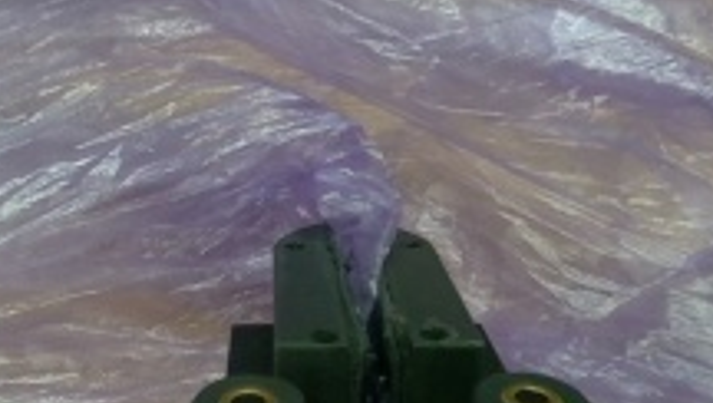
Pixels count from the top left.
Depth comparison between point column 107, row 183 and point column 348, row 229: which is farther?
Point column 107, row 183.
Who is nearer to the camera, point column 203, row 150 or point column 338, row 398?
Should be point column 338, row 398.
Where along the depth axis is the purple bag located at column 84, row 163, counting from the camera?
Close to 0.143 metres.
